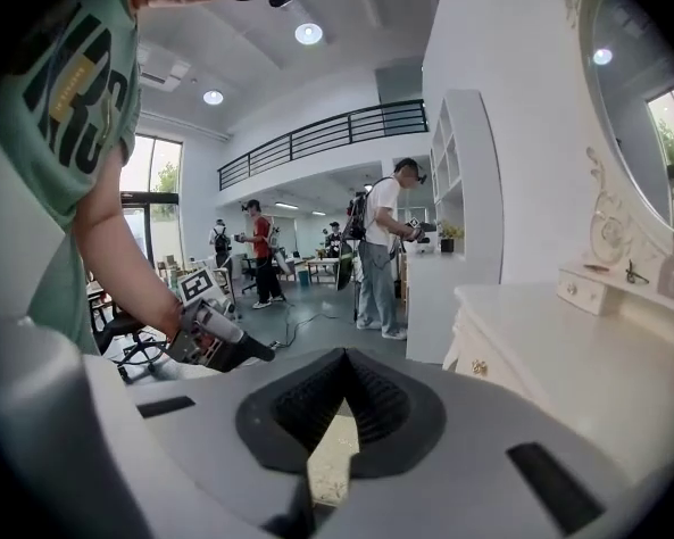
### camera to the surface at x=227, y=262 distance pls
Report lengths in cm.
226.4 cm, roughly.

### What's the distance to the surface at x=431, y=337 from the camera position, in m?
It's 1.060 m away.

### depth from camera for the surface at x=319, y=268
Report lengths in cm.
Somewhere near 407.3 cm.

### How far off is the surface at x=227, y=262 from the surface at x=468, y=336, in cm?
Roughly 272.0 cm in a straight line.

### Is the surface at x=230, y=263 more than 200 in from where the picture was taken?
No

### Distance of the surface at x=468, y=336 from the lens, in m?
The depth is 0.359 m.

